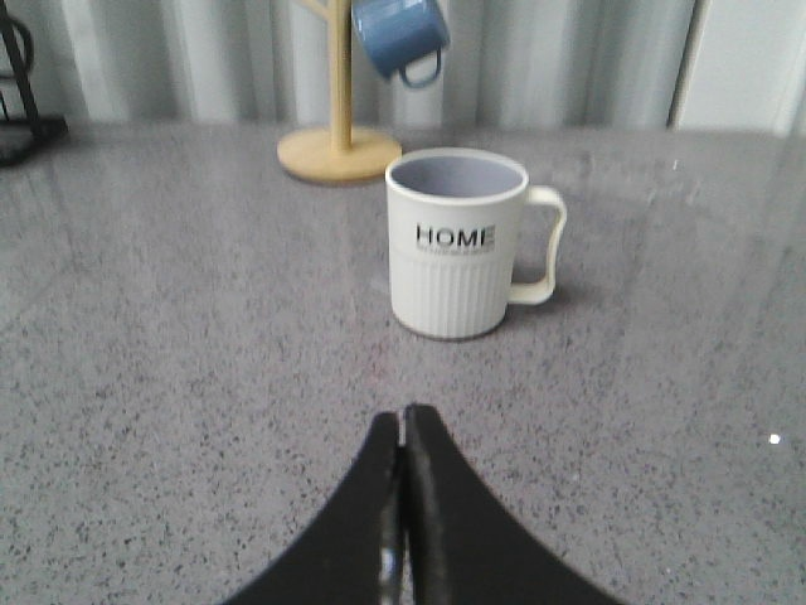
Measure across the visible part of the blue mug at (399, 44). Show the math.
Physical size ≈ 7.5 cm
Endpoints: (362, 44), (447, 44)
Size in pixels = 447 − 362 = 85 px
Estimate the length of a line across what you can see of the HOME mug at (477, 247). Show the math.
Physical size ≈ 11.3 cm
Endpoints: (474, 150), (481, 333)
Size in pixels = √((481 − 474)² + (333 − 150)²) = 183 px
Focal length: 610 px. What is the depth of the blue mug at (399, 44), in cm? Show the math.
Distance from the camera = focal length × physical size / size in pixels = 610 × 7.5 / 85 = 53.8 cm
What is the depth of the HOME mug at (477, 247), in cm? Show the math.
Distance from the camera = focal length × physical size / size in pixels = 610 × 11.3 / 183 = 37.7 cm
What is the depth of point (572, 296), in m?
0.414
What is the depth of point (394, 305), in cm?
38.5
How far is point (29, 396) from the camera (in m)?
0.326
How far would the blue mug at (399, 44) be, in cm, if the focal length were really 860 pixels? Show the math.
Distance from the camera = focal length × physical size / size in pixels = 860 × 7.5 / 85 = 75.9 cm
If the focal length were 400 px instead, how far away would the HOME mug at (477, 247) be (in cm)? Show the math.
Distance from the camera = focal length × physical size / size in pixels = 400 × 11.3 / 183 = 24.7 cm
